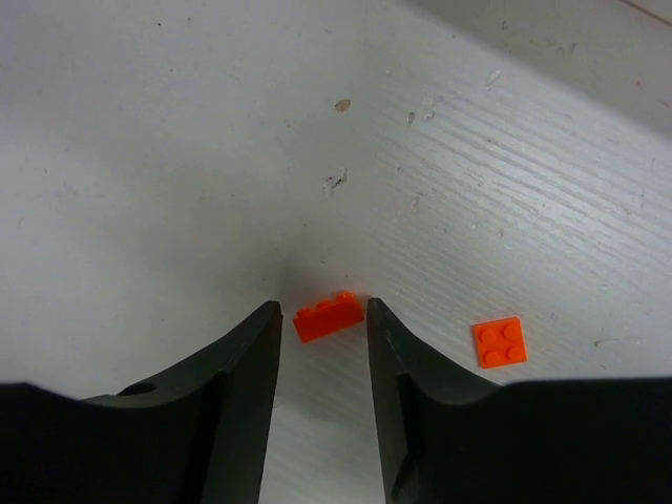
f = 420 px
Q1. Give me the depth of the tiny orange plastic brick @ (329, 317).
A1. around 0.152 m

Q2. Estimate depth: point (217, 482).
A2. around 0.073 m

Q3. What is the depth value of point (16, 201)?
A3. around 0.162 m

